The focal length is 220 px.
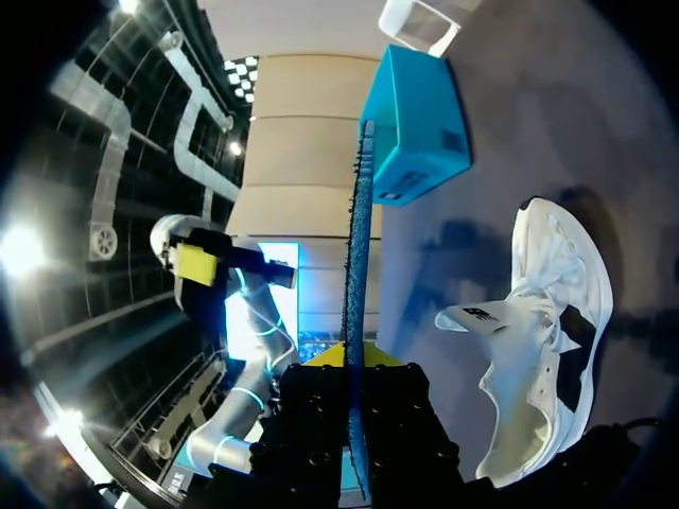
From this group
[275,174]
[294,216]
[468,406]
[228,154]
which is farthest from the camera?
[228,154]

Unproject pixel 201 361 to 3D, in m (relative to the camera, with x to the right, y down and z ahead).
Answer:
(-4.139, 2.703, 4.537)

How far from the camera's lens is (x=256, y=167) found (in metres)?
2.056

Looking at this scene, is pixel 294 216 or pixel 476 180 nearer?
pixel 476 180

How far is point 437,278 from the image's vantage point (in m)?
0.465

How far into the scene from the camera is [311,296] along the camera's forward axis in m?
1.952

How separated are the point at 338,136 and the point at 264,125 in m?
0.831

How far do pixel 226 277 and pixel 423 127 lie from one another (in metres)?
0.371

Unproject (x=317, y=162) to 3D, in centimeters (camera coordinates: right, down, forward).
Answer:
(-38.1, -101.7, 213.9)

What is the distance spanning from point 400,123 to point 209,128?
6.169 metres

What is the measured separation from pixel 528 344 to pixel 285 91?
2710 mm

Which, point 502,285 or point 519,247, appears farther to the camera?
point 502,285

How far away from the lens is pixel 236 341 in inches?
65.55

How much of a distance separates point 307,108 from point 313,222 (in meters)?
1.305

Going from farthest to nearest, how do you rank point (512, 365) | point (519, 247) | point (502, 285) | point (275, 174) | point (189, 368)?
point (189, 368) > point (275, 174) > point (502, 285) > point (519, 247) > point (512, 365)

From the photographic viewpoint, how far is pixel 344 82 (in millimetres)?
1900

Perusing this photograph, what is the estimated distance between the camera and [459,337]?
1.200ft

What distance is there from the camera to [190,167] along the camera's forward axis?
150.36 inches

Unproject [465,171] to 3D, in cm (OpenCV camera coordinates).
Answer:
(20.3, -16.5, 35.1)

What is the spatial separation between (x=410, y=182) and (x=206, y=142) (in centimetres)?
599.1

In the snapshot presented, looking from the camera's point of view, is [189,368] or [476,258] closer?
[476,258]

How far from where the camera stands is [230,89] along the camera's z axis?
3.730m

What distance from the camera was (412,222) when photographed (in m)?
0.604
